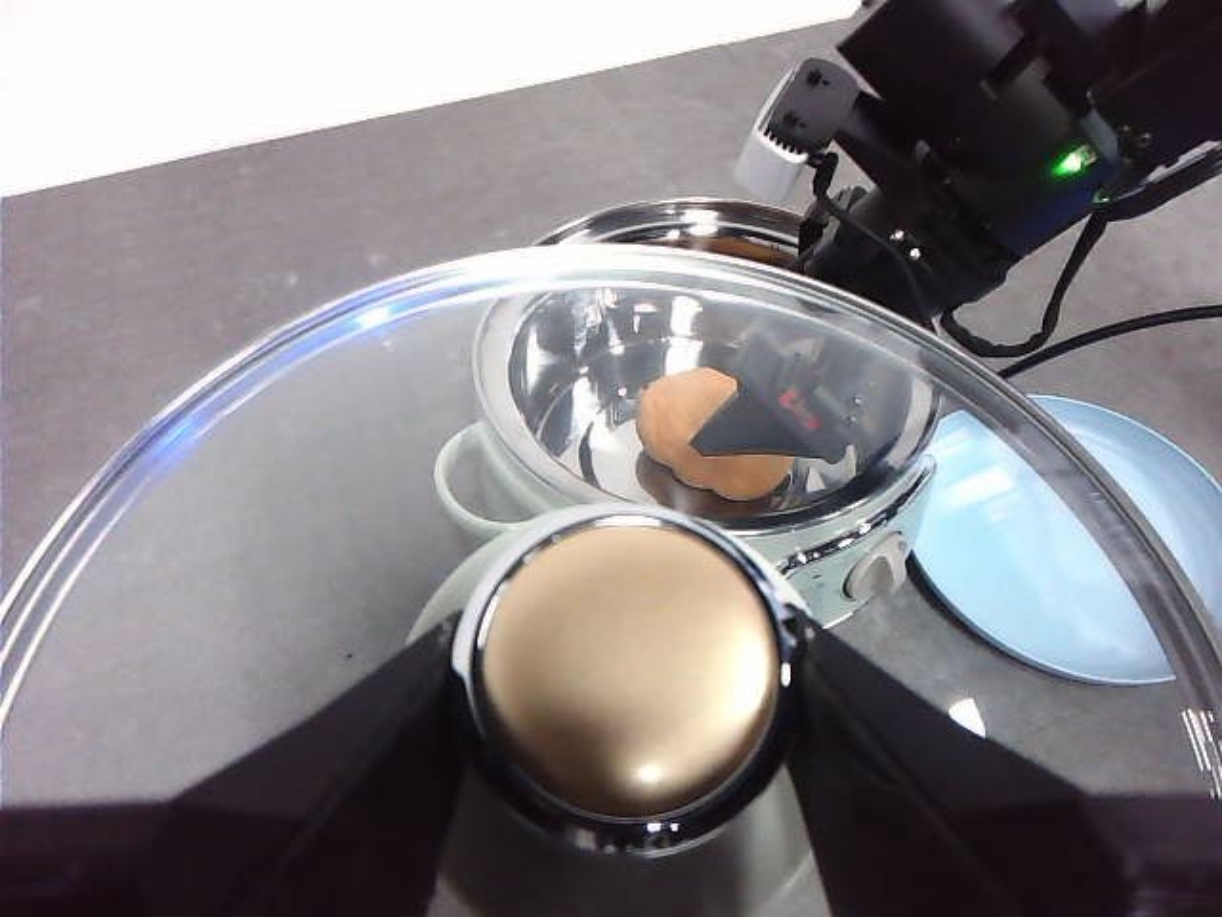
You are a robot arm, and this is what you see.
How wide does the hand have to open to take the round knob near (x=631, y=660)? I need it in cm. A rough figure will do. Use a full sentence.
A gripper closing on the round knob near (x=631, y=660) needs an opening of about 4 cm.

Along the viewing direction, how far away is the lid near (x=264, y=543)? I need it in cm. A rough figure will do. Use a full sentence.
The z-distance from the camera to the lid near (x=264, y=543) is 52 cm.

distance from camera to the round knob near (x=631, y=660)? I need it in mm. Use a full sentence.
The camera sees the round knob near (x=631, y=660) at a depth of 104 mm.

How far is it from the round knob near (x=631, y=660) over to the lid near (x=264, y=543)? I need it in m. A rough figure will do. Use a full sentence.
In the real scene, the round knob near (x=631, y=660) and the lid near (x=264, y=543) are separated by 0.47 m, point to point.

